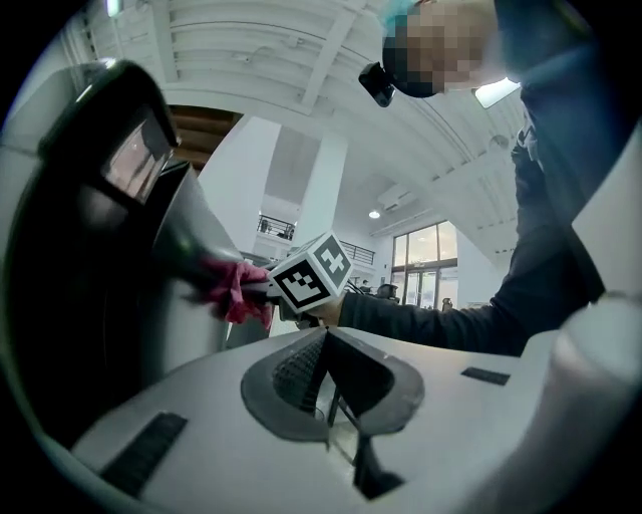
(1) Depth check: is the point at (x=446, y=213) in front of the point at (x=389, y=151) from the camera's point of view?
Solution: no
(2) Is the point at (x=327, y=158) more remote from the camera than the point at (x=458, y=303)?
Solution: no
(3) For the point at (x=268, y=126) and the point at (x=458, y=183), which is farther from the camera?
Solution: The point at (x=268, y=126), by depth.
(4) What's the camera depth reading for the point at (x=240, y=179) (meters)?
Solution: 1.64 m, roughly.
